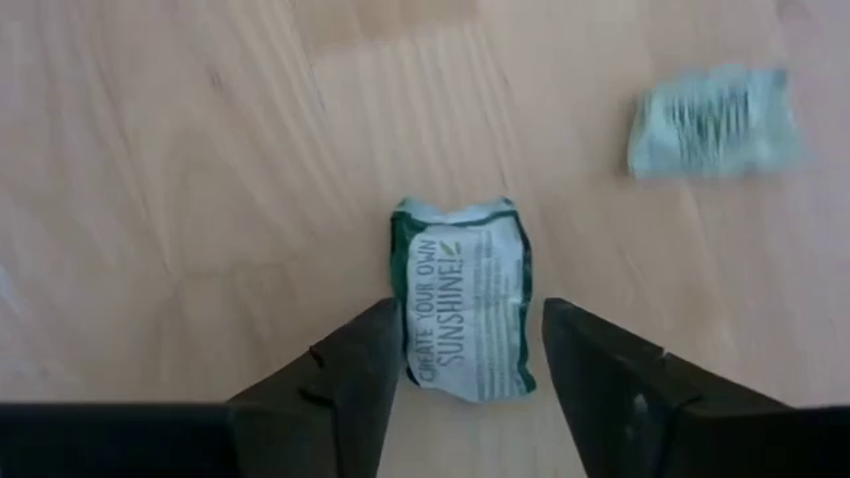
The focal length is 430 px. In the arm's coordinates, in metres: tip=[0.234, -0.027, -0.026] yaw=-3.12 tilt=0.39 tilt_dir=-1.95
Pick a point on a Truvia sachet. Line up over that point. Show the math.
Truvia sachet: pixel (461, 250)
Going straight down, the gripper lands at: (468, 315)
Gap right in the image: about -0.005 m
Gap up in the image: about 0.017 m
Image right, in the arm's axes = (cos(yaw), sin(yaw)) = (cos(-3.12), sin(-3.12)) = (-1.000, -0.022)
Image up, in the arm's axes = (-sin(yaw), cos(yaw)) = (0.022, -1.000)
Move = gap right * image right + gap up * image up = -0.005 * (-1.000, -0.022) + 0.017 * (0.022, -1.000) = (0.005, -0.017) m
Target = tip + move = (0.234, -0.027) + (0.005, -0.017) = (0.239, -0.044) m
Distance to move = sqrt(0.005^2 + (-0.017)^2) = 0.018 m
Already lined up (within 0.02 m)? 0.018 < 0.02, so yes
